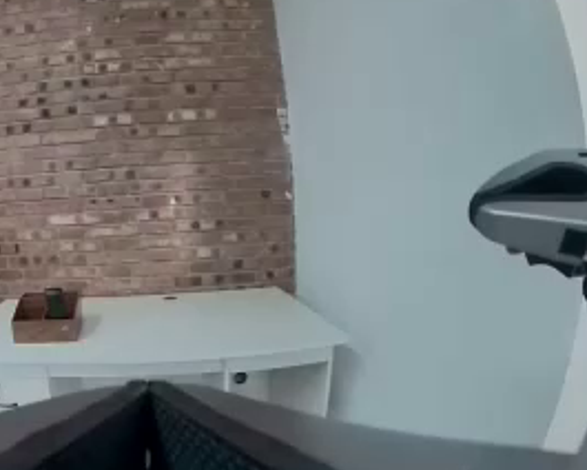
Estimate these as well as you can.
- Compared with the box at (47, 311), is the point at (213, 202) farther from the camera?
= yes
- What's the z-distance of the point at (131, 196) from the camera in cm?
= 123.5
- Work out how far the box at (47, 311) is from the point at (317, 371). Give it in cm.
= 84.9
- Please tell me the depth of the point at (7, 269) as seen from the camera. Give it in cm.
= 104.2
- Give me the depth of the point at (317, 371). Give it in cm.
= 109.1
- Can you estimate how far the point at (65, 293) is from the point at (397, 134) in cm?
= 106.6
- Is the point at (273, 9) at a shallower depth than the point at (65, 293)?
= no
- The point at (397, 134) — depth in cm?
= 90.4
